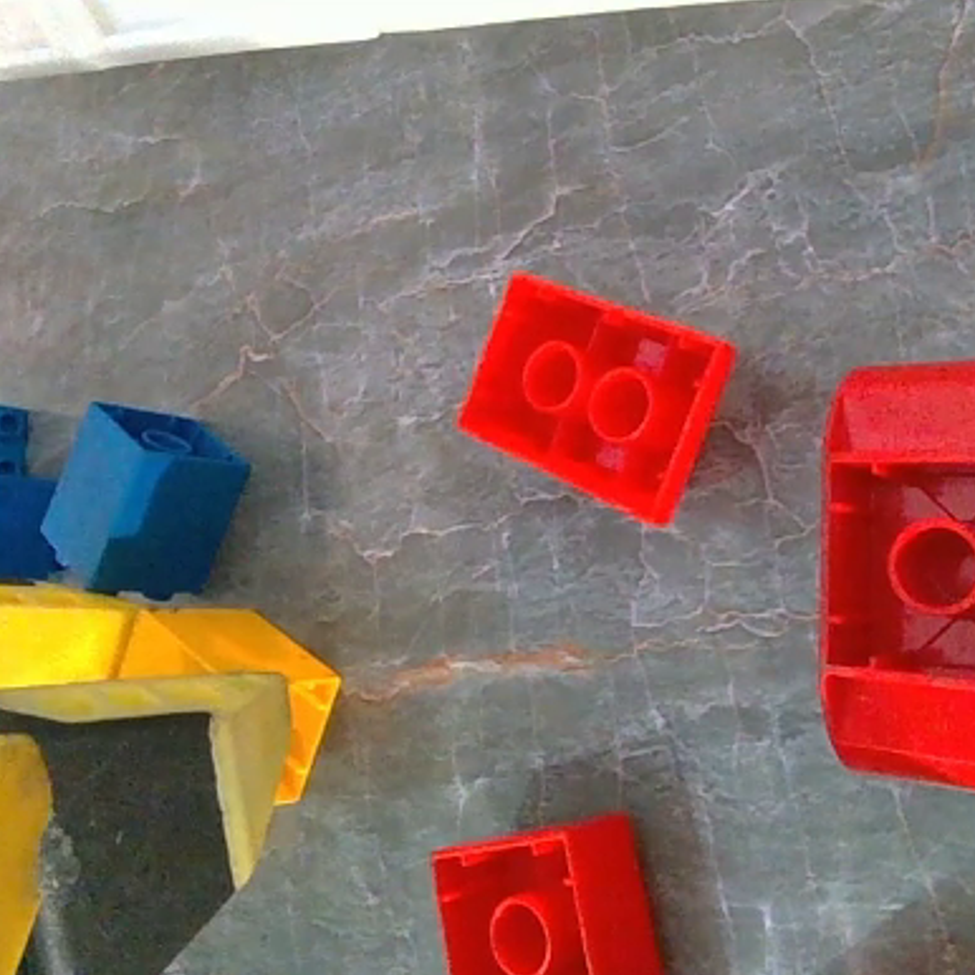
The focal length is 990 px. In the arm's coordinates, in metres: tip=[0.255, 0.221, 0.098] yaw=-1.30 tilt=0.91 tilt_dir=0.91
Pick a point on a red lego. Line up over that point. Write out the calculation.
Red lego: pixel (951, 587)
Where the gripper would land: (815, 736)
Error right in the image ≈ 0.020 m
Error up in the image ≈ 0.020 m
Image right, in the arm's axes = (cos(yaw), sin(yaw)) = (cos(-1.30), sin(-1.30)) = (0.267, -0.964)
Image up, in the arm's axes = (-sin(yaw), cos(yaw)) = (0.964, 0.267)
Move = error right × image right + error up × image up = 0.020 × (0.267, -0.964) + 0.020 × (0.964, 0.267) = (0.025, -0.014) m
New position = tip + move = (0.255, 0.221) + (0.025, -0.014) = (0.280, 0.207) m
Distance to move = √(0.025² + (-0.014)²) = 0.029 m
Lined up before the move (within 0.02 m)? 0.029 ≥ 0.02, so no
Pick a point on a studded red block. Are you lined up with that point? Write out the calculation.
Studded red block: pixel (546, 913)
Where the gripper would land: (815, 736)
Error right in the image ≈ -0.048 m
Error up in the image ≈ -0.030 m
Image right, in the arm's axes = (cos(yaw), sin(yaw)) = (cos(-1.30), sin(-1.30)) = (0.267, -0.964)
Image up, in the arm's axes = (-sin(yaw), cos(yaw)) = (0.964, 0.267)
Move = error right × image right + error up × image up = -0.048 × (0.267, -0.964) + (-0.030) × (0.964, 0.267) = (-0.042, 0.038) m
New position = tip + move = (0.255, 0.221) + (-0.042, 0.038) = (0.213, 0.259) m
Distance to move = √((-0.042)² + 0.038²) = 0.057 m
Lined up (within 0.02 m)? 0.057 ≥ 0.02, so no
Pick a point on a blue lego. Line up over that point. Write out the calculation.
Blue lego: pixel (147, 491)
Where the gripper would land: (815, 736)
Error right in the image ≈ -0.162 m
Error up in the image ≈ 0.050 m
Image right, in the arm's axes = (cos(yaw), sin(yaw)) = (cos(-1.30), sin(-1.30)) = (0.267, -0.964)
Image up, in the arm's axes = (-sin(yaw), cos(yaw)) = (0.964, 0.267)
Move = error right × image right + error up × image up = -0.162 × (0.267, -0.964) + 0.050 × (0.964, 0.267) = (0.005, 0.170) m
New position = tip + move = (0.255, 0.221) + (0.005, 0.170) = (0.260, 0.391) m
Distance to move = √(0.005² + 0.170²) = 0.170 m
Lined up before the move (within 0.02 m)? 0.170 ≥ 0.02, so no
